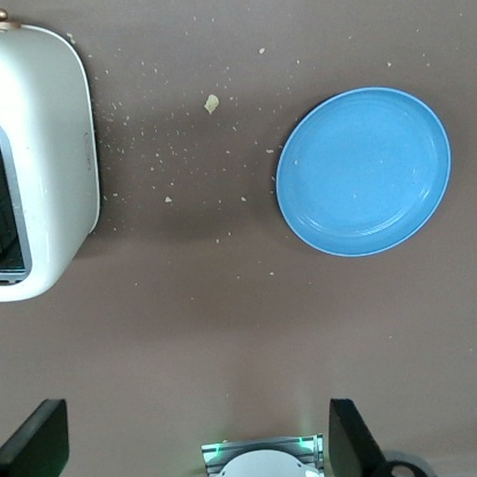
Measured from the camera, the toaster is 31.8 centimeters away.
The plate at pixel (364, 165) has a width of 19.8 centimeters.
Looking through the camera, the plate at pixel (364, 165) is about 51.4 centimeters away.
